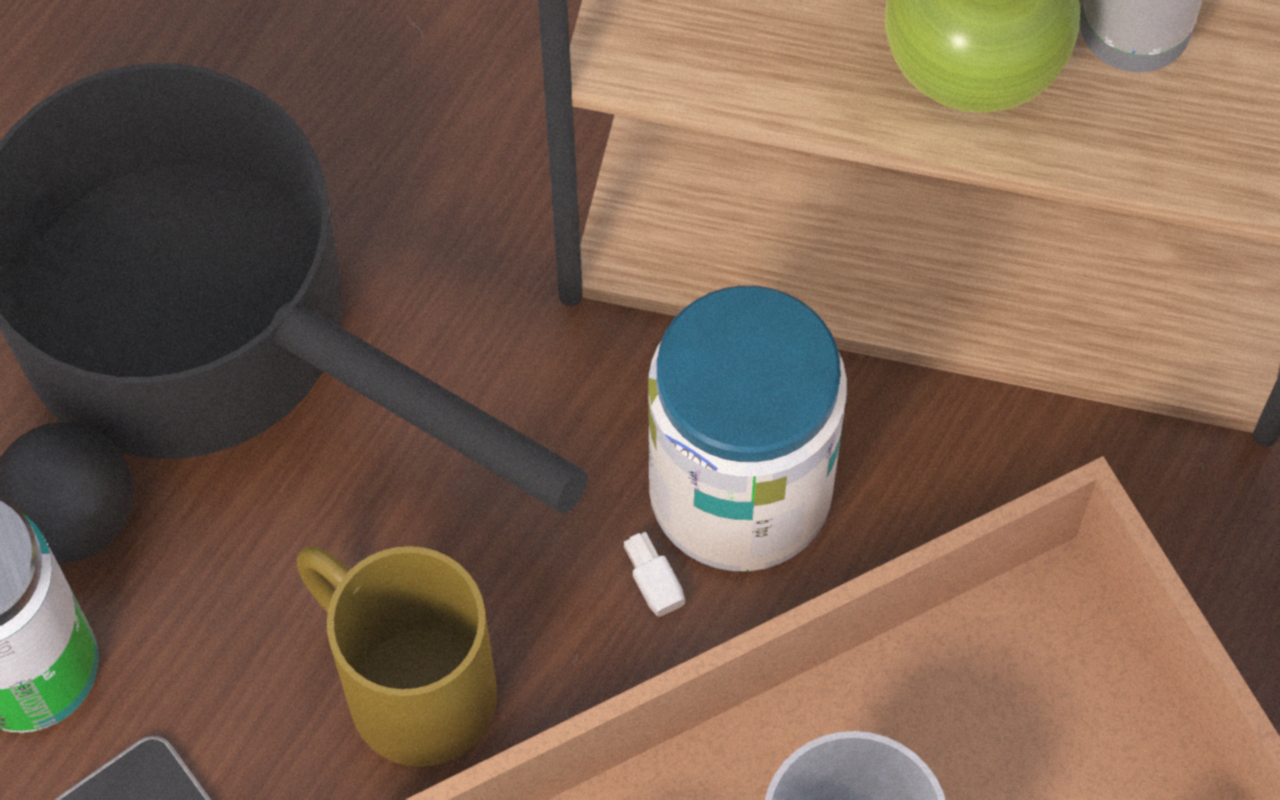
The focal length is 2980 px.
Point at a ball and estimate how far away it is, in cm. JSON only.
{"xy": [69, 487], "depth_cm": 138.2}
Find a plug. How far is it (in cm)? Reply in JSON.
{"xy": [654, 576], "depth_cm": 141.8}
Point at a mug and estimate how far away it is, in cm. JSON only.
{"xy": [408, 645], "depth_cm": 141.3}
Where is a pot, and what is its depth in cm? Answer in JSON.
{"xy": [194, 267], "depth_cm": 149.5}
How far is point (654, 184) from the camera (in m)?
1.503
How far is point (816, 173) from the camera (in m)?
1.505
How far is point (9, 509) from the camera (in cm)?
129.0
